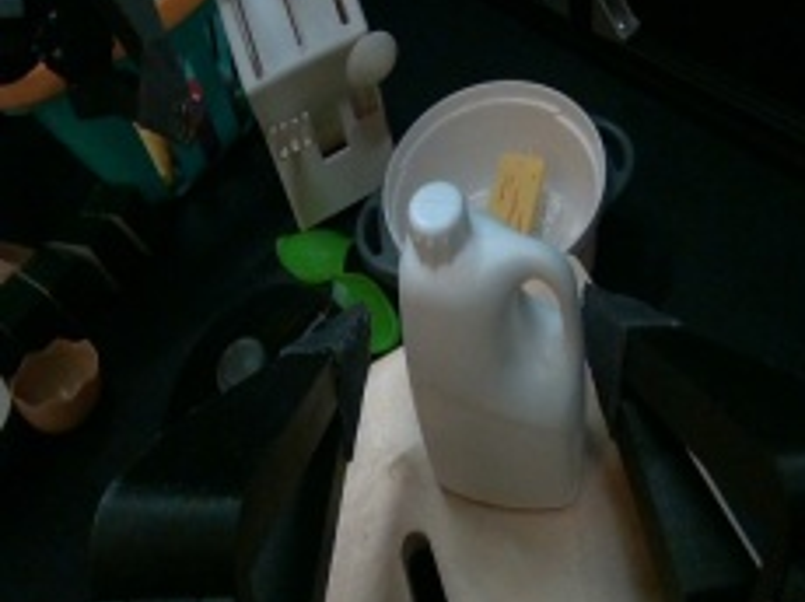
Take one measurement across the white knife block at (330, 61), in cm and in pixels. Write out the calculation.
True size ≈ 7.3 cm
Edge pixels: (246, 95), (389, 38)
Apparent size = √((389 − 246)² + (95 − 38)²) = 154 px
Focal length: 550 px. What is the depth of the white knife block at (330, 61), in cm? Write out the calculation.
Distance = focal length × true size ÷ apparent size = 550 × 7.3 ÷ 154 = 26.1 cm
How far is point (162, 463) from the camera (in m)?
0.078
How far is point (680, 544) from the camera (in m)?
0.106
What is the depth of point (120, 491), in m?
0.073
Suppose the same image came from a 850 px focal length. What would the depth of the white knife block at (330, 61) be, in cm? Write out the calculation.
Distance = focal length × true size ÷ apparent size = 850 × 7.3 ÷ 154 = 40.3 cm
